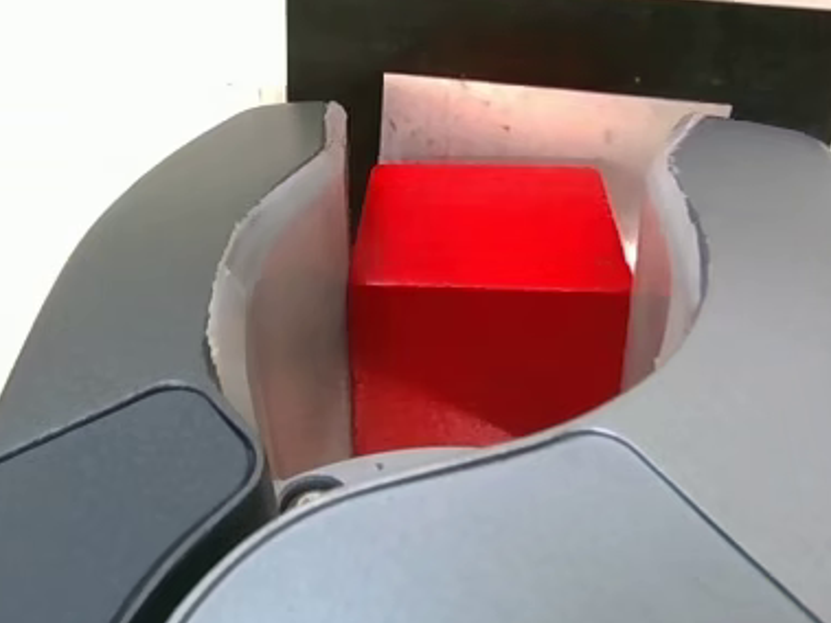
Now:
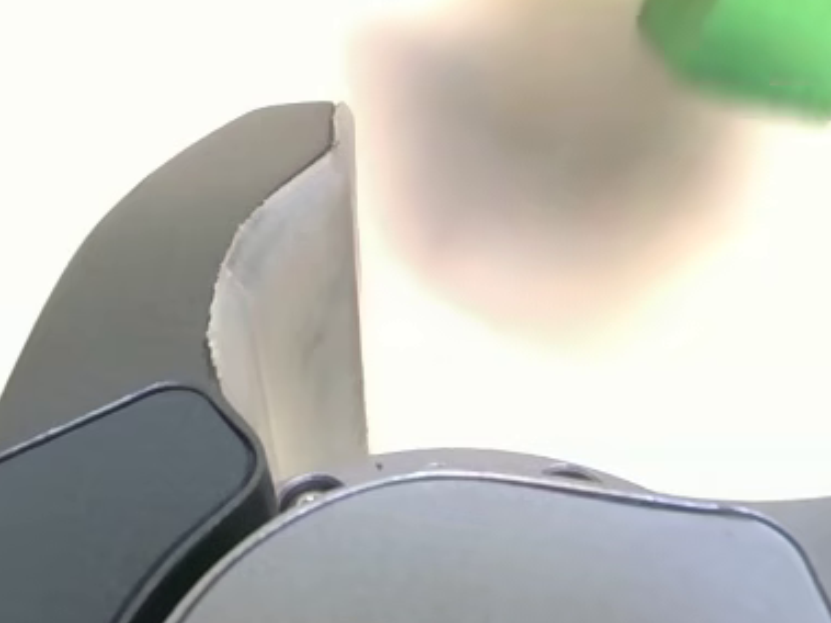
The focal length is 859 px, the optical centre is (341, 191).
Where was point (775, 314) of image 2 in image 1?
out of view
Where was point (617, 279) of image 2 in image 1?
out of view
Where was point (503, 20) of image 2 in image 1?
out of view
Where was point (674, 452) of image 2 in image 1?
out of view
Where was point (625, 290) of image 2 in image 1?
out of view
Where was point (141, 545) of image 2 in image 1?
on the gripper
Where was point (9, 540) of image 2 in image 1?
on the gripper
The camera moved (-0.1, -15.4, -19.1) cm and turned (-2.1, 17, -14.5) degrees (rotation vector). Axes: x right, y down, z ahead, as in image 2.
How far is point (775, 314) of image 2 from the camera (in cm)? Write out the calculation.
Match in image 1: out of view, so can't triangulate
Estimated depth ≈ 28.3 cm
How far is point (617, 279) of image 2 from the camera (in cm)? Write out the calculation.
Match in image 1: out of view, so can't triangulate
Estimated depth ≈ 27.8 cm
